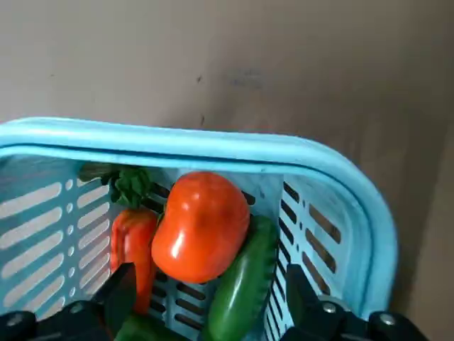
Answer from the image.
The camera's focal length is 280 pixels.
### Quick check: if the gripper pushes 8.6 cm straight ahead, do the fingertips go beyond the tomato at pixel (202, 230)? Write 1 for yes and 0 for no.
1

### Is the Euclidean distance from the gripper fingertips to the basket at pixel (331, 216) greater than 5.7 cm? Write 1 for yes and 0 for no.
1

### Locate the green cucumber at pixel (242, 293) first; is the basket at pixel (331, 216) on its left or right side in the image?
Right.

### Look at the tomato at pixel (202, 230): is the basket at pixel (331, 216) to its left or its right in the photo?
Right.

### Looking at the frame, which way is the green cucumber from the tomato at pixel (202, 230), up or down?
Down.

